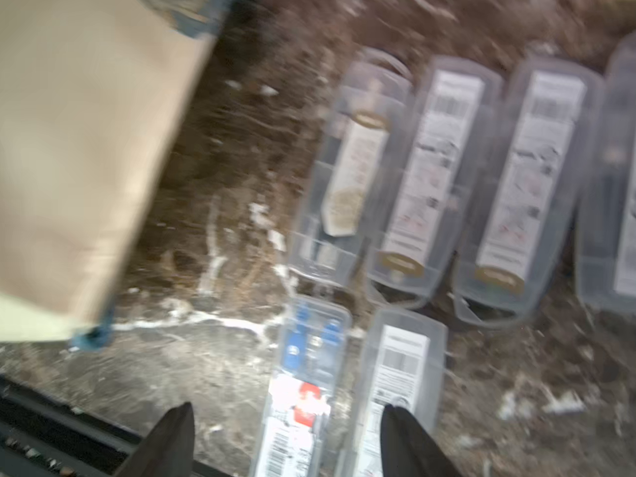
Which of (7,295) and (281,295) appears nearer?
(7,295)

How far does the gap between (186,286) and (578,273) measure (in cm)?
24.3

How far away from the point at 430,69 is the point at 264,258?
15.3 cm

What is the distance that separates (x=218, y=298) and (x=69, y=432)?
0.564ft

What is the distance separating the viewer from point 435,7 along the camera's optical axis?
0.22 m

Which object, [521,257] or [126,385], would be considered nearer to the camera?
[521,257]

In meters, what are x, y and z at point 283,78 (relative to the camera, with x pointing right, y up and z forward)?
(-0.026, 0.105, 0.232)

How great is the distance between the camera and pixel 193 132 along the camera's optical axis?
240 millimetres

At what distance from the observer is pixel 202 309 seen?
0.773ft

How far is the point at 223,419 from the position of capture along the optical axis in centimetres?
23.1

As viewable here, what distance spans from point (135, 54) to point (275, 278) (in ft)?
0.48

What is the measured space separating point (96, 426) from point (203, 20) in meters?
0.29

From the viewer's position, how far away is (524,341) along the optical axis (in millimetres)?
208

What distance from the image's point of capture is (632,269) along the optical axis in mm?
186

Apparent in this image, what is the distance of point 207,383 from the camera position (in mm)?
234

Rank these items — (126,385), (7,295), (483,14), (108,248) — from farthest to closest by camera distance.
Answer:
(126,385)
(483,14)
(108,248)
(7,295)

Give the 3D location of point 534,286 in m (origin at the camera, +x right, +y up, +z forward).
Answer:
(0.115, -0.024, 0.192)

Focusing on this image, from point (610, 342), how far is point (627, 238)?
0.06 metres

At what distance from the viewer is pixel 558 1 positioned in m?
0.21

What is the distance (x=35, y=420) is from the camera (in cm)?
25.6

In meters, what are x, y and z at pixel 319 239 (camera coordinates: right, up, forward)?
(0.000, -0.001, 0.208)

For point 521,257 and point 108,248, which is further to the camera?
point 521,257

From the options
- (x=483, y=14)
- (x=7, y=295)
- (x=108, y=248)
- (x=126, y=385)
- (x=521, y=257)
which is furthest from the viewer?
(x=126, y=385)
